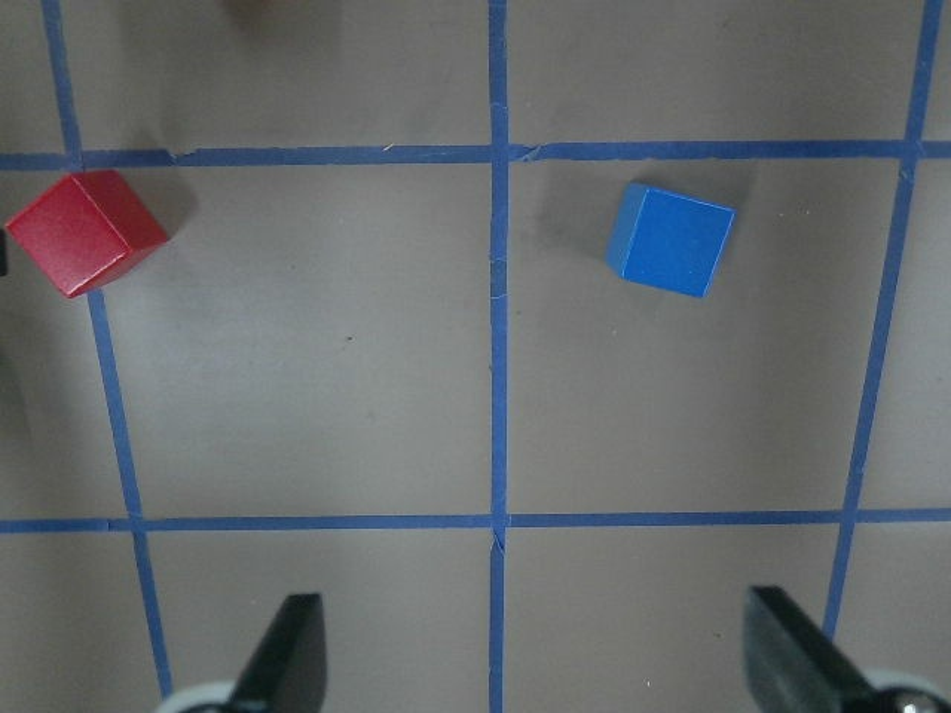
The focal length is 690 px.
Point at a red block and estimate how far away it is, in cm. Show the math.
Position in the image: (86, 230)
Opposite edges: (40, 266), (134, 193)
Size in pixels = sqrt((134 - 40)^2 + (266 - 193)^2) = 119 px
True size: about 6.4 cm
Depth = focal length * true size / size in pixels = 690 * 6.4 / 119 = 37.1 cm
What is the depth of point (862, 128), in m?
0.392
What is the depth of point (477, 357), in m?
0.433
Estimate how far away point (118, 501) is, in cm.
46.3
